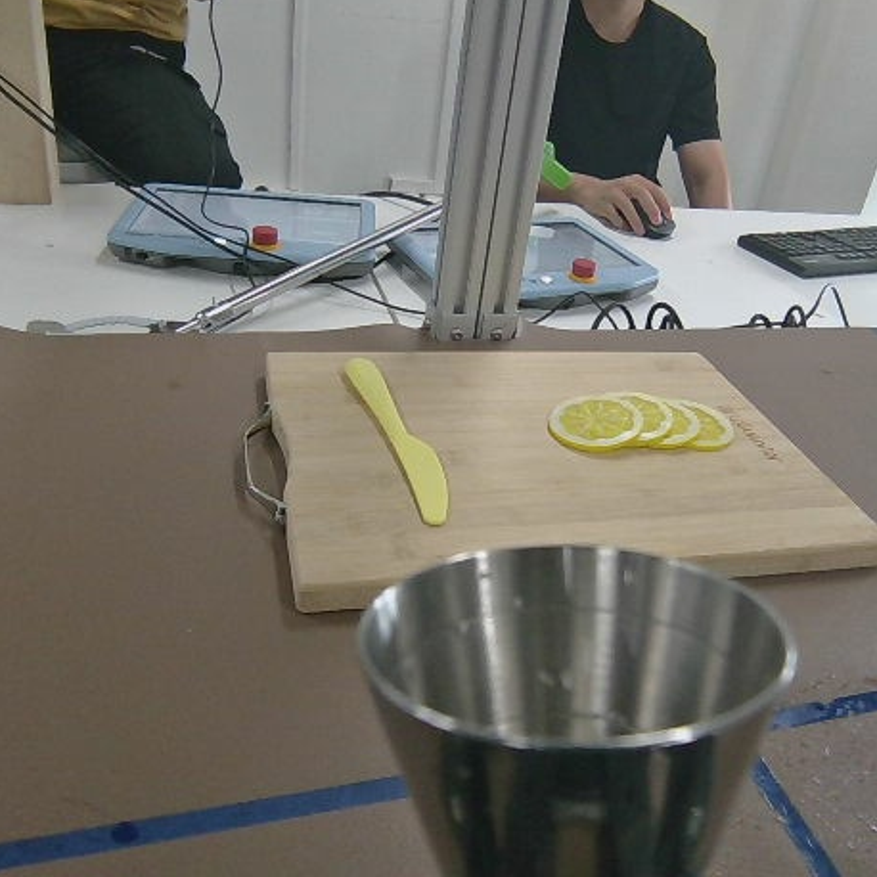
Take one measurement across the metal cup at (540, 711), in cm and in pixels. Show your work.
Actual size ≈ 4.5 cm
Edge pixels: (380, 711), (770, 711)
Size in pixels = 770 − 380 = 390 px
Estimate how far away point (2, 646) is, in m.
0.371
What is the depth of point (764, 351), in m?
0.752
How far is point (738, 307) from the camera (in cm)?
112.8
